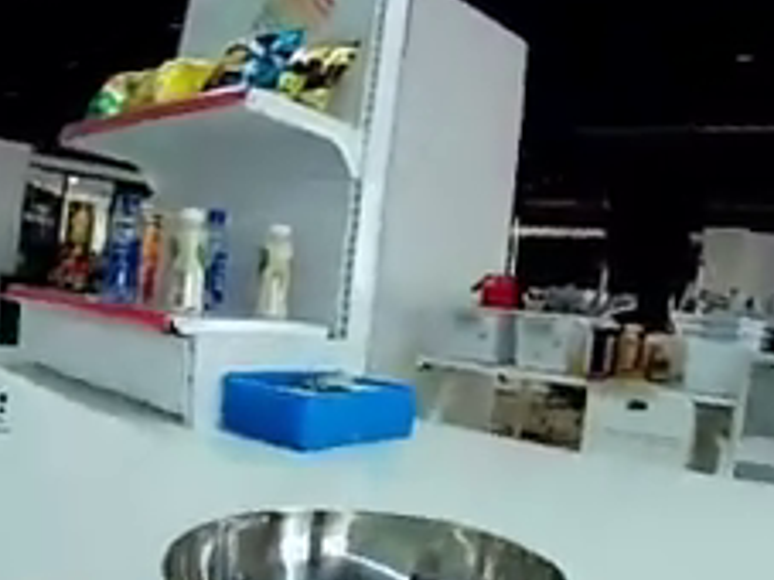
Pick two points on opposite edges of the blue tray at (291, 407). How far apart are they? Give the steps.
Actual span ≈ 30.9 cm
Edge pixels: (223, 411), (414, 411)
Apparent span = 414 − 223 = 191 px
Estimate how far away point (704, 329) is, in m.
2.354
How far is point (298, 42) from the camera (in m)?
1.216
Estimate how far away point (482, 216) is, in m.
3.647
